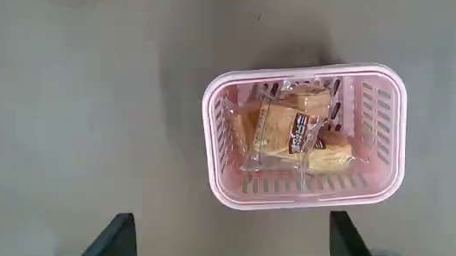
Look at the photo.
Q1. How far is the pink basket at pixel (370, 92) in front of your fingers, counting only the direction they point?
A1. 37.5 centimetres

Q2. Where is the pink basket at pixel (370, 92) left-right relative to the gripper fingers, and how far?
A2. 19.1 centimetres right

